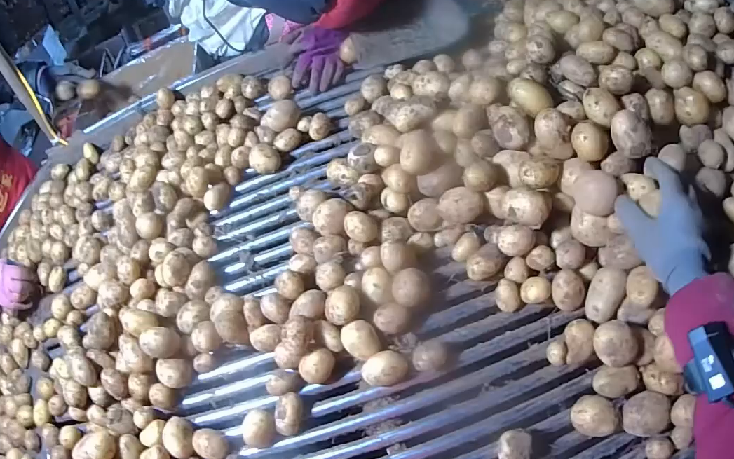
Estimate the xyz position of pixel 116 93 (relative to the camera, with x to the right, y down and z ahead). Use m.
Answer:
(-0.783, -0.397, 1.109)

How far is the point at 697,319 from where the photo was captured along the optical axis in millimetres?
304

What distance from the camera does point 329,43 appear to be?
83.1 centimetres

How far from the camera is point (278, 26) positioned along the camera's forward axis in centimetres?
81.3

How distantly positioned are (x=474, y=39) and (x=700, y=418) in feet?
2.48

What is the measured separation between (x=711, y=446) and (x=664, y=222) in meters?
0.24

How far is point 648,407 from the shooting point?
15.38 inches

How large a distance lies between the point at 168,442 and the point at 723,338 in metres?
0.65

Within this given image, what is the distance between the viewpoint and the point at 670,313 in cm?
33.7

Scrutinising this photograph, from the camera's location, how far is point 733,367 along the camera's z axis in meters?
0.25

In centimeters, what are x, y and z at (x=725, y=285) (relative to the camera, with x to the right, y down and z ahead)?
(31.6, 5.3, 28.6)

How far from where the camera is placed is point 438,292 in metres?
0.56

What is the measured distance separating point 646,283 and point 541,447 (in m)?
0.24

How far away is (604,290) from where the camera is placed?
0.47 metres

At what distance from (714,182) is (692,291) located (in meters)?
0.22

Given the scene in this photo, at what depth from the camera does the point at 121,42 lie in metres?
2.00

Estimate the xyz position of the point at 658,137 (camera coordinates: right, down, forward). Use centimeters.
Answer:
(37.6, -12.4, 46.3)
